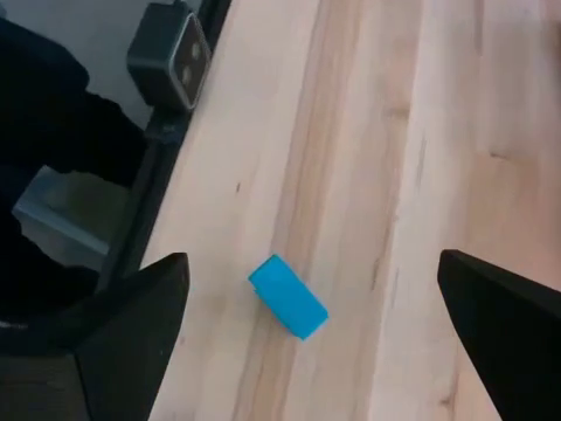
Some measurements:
the small blue block distance from lens (millimetres) ... 159
the small blue block width (millimetres) ... 18
the small blue block measured length (millimetres) ... 35
